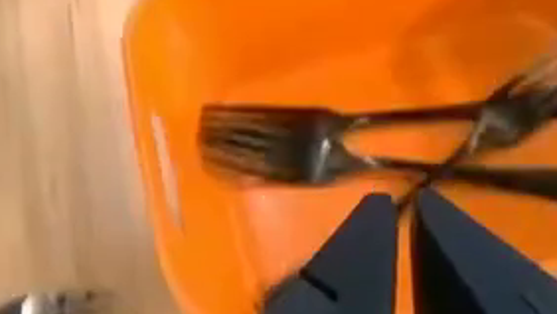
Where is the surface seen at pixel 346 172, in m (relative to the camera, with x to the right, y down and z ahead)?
(0.029, 0.006, 0.270)

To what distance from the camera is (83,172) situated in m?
0.289

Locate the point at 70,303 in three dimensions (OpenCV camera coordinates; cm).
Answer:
(-8.1, 5.7, 26.5)

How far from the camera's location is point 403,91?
28.3cm

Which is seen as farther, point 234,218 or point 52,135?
point 52,135

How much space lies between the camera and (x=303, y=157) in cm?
27.2

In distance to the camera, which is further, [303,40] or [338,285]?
[303,40]

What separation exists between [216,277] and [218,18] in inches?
3.92

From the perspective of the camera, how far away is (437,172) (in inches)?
10.44

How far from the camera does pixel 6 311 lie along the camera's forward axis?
0.266 m

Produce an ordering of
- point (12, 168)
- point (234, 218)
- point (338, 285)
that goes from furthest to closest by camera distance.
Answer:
point (12, 168), point (234, 218), point (338, 285)

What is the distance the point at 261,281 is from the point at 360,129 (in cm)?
7.7

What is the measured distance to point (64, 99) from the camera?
306mm

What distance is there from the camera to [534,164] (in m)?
0.263

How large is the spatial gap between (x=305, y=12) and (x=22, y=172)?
0.467ft

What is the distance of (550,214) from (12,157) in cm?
23.3

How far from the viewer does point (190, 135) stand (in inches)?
10.01

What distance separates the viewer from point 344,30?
0.921 ft

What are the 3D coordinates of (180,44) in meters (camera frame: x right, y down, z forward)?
(-0.037, -0.043, 0.246)

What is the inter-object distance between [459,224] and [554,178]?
0.192 meters

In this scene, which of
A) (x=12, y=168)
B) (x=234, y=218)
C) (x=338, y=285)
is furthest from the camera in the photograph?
(x=12, y=168)

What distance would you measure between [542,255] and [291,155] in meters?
0.109
